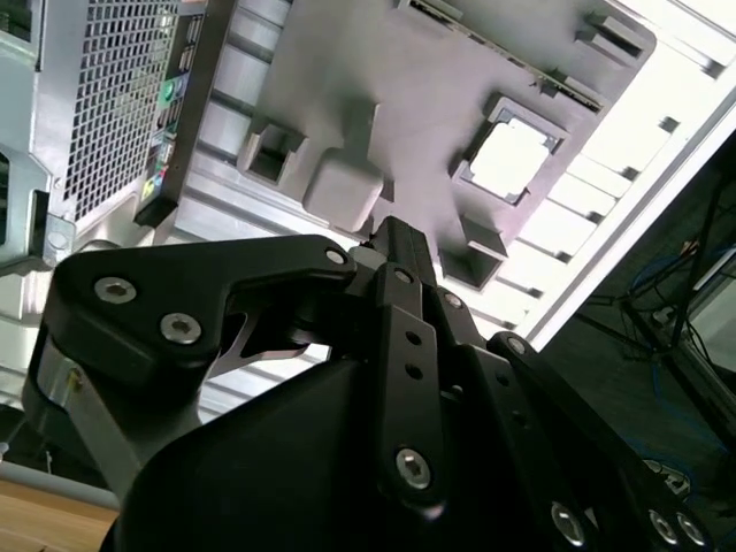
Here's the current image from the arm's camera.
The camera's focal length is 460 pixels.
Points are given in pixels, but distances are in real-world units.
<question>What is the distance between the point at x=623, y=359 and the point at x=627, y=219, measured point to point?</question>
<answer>about 134.7 centimetres</answer>
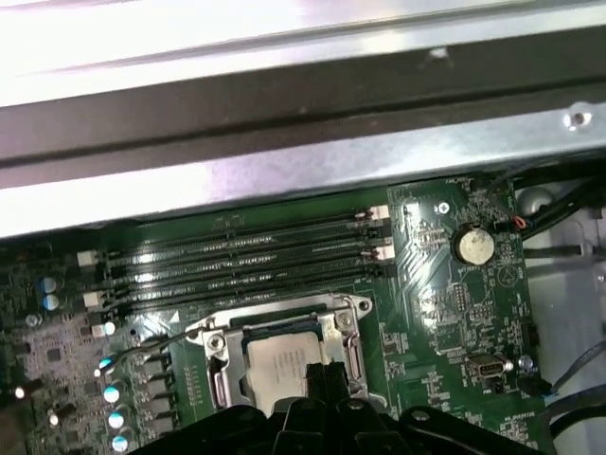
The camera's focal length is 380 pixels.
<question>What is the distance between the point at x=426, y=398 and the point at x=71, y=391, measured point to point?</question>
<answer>about 19.7 centimetres</answer>
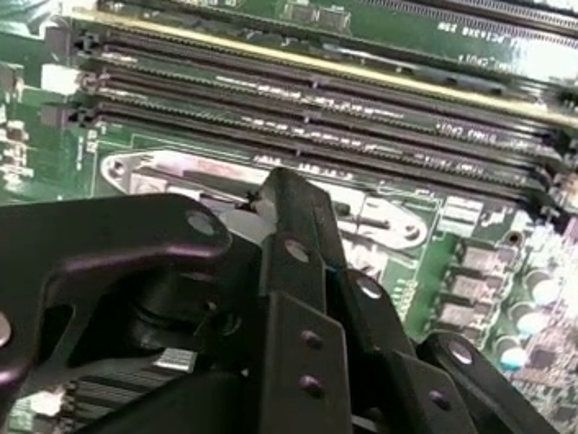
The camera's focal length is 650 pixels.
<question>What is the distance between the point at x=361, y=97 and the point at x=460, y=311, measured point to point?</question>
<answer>about 7.9 centimetres</answer>
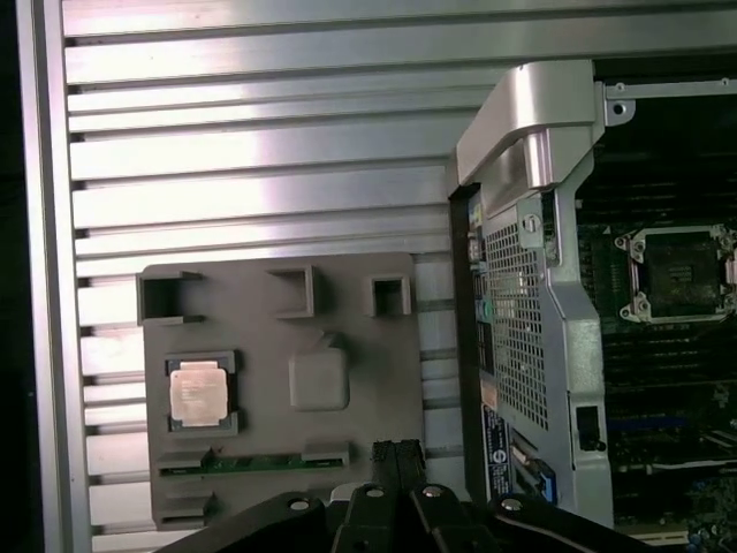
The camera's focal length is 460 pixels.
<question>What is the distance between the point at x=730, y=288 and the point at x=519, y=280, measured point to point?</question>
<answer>about 22.3 centimetres</answer>
